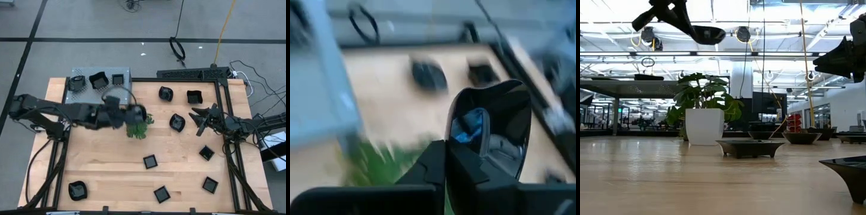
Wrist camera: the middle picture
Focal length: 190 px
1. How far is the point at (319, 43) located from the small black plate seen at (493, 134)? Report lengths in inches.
The distance is about 8 inches.
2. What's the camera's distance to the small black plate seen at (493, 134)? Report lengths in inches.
That's 5 inches.
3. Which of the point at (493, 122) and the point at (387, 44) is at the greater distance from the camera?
the point at (387, 44)
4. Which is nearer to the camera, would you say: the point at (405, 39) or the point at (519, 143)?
The point at (519, 143) is nearer the lens.
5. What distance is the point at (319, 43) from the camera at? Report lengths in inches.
Close to 8 inches.
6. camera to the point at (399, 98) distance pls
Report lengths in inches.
Maybe 16 inches.
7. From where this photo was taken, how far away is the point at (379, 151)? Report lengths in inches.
I'd estimate 11 inches.
